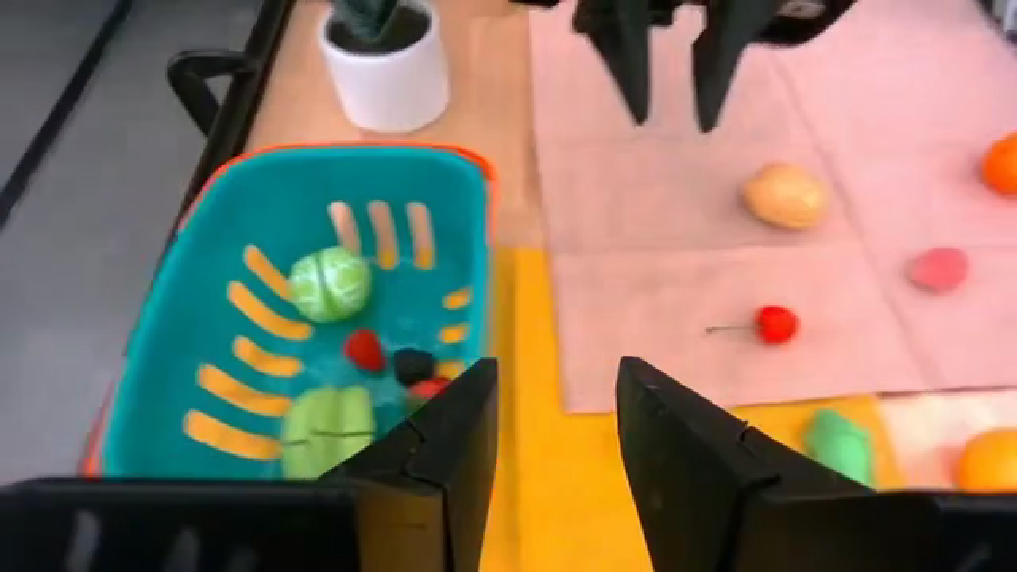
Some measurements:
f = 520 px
Where would you grab the green cabbage-like toy located at 329,275, its left or right side, to pull it in toward the middle of the image?
Right
Which is nearer to bumping into the bottom border of the picture: the green cabbage-like toy located at 329,275 or the small dark bumpy fruit located at 415,363?
The small dark bumpy fruit
In image coordinates where y increases downward, which object has the smaller y value: the green cabbage-like toy located at 329,275 or the small dark bumpy fruit located at 415,363?
The green cabbage-like toy
If a printed copy of the photo were rotated by 180 degrees twice, where would the green cabbage-like toy located at 329,275 be, right or left?
Left
